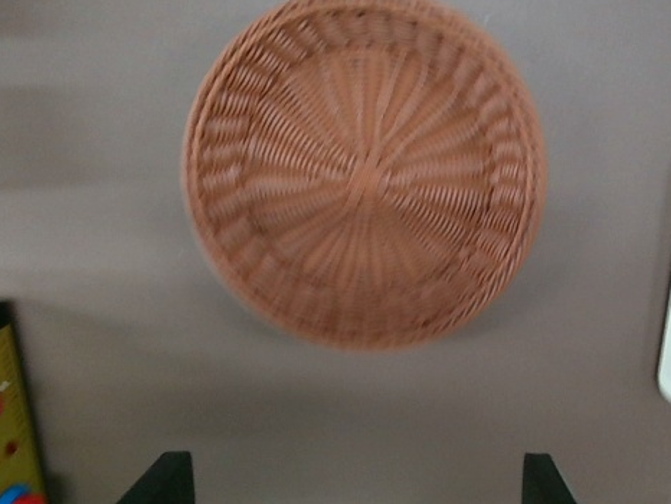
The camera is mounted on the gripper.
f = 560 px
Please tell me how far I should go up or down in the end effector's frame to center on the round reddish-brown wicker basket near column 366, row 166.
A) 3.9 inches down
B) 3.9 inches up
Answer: B
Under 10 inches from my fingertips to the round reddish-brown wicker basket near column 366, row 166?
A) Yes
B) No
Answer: B
